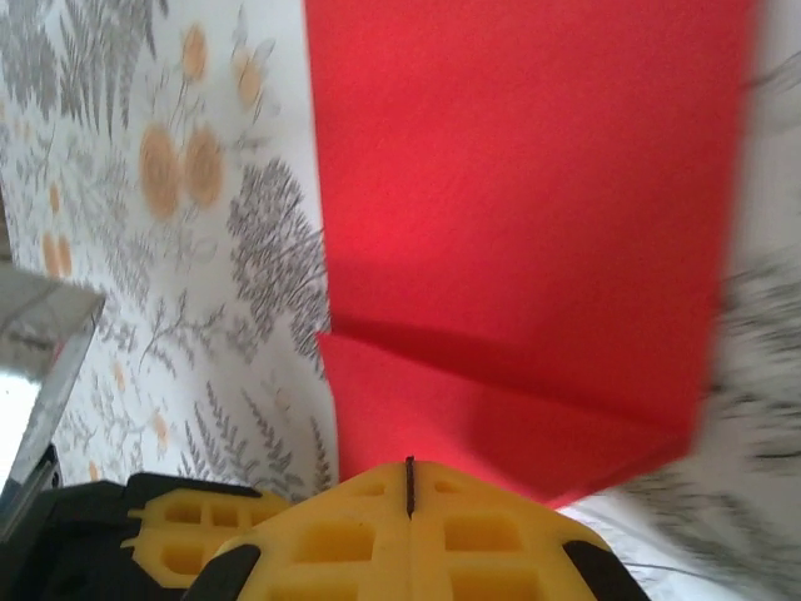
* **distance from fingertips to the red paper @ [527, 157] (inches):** 2.6
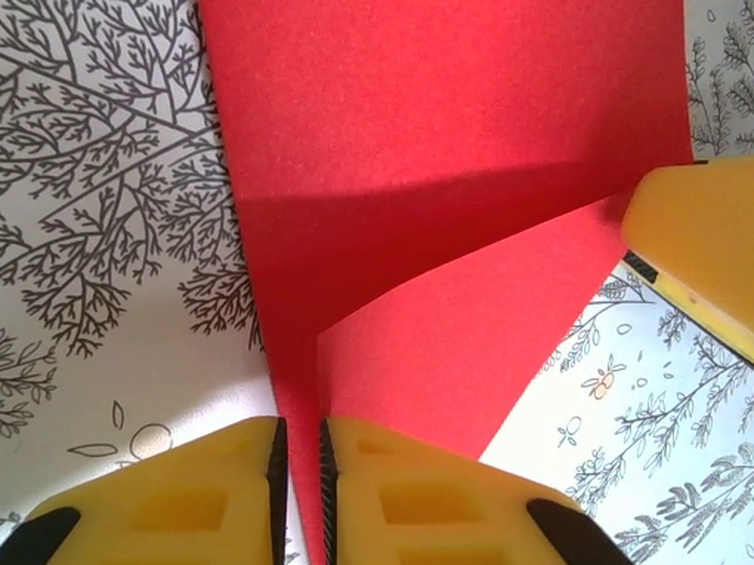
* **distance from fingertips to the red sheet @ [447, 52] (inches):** 3.0
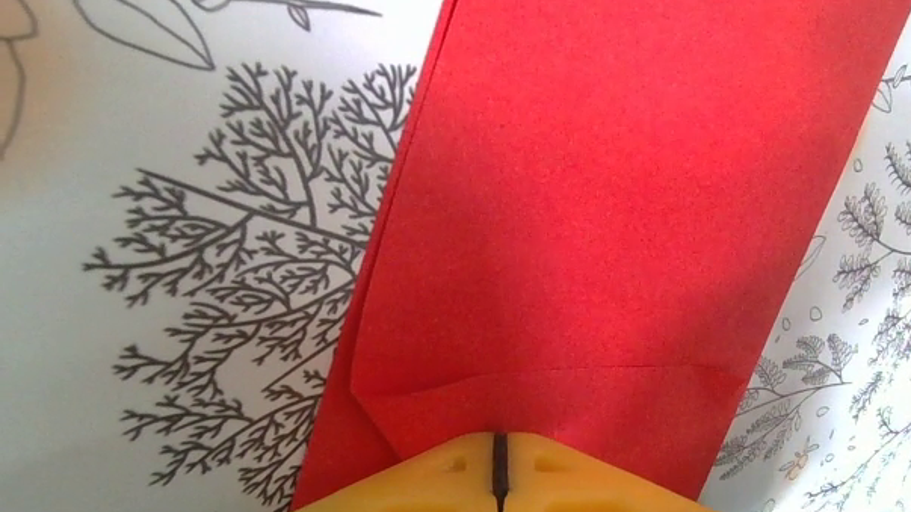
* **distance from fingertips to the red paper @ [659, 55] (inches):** 2.7
